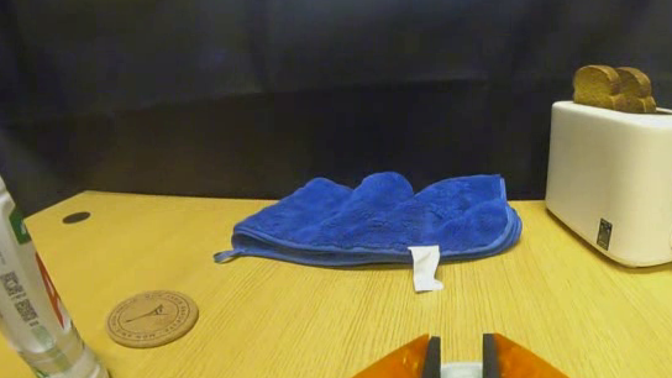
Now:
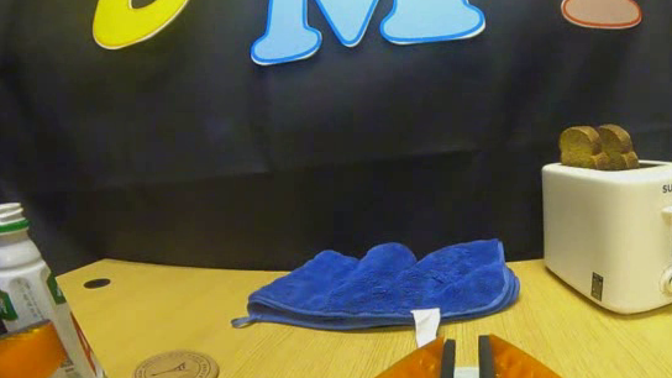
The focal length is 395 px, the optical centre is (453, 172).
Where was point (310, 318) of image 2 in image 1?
[299, 252]
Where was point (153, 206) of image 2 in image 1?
[139, 135]
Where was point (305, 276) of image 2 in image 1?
[295, 205]
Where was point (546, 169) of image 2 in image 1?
[557, 106]
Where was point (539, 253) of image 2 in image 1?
[541, 195]
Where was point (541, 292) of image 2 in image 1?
[543, 236]
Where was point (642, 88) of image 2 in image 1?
[660, 40]
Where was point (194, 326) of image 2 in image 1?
[174, 262]
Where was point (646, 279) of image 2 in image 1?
[657, 232]
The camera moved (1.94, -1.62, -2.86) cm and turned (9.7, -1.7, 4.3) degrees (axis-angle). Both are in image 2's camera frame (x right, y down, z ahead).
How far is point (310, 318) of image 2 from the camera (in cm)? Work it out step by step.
In image 1: (299, 252)
Lens distortion: too large to triangulate
Depth by eye ≈ 39.0 cm
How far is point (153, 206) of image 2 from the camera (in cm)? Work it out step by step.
In image 1: (139, 135)
Lens distortion: too large to triangulate
Depth by eye ≈ 58.6 cm
